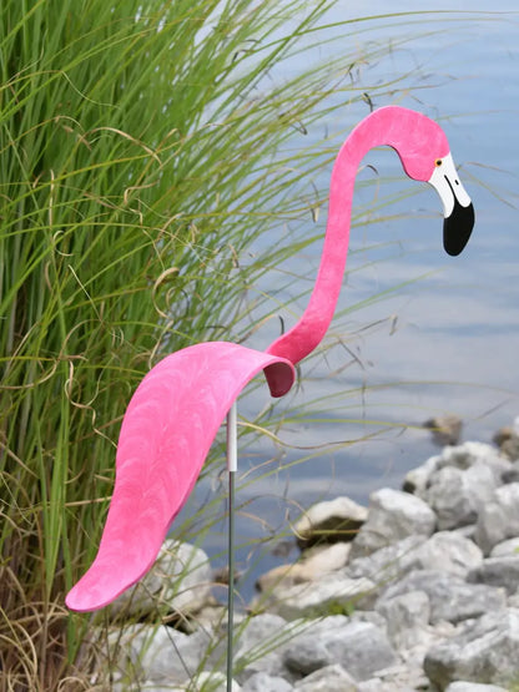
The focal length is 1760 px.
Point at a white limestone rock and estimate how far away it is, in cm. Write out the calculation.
Pixel: (392, 520)
Endpoints: (352, 545), (426, 504)
Size in pixels = √((426 - 352)² + (545 - 504)²) = 85 px
Physical size ≈ 17.3 cm
Depth = focal length · physical size / size in pixels = 1760 · 17.3 / 85 = 358.2 cm
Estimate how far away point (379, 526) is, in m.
3.607
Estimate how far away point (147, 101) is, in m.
2.388
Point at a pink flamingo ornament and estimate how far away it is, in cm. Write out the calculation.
Pixel: (227, 368)
Endpoints: (66, 604), (437, 125)
Size in pixels = √((437 - 66)² + (604 - 125)²) = 606 px
Physical size ≈ 65.5 cm
Depth = focal length · physical size / size in pixels = 1760 · 65.5 / 606 = 190.2 cm
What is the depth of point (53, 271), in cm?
234.3
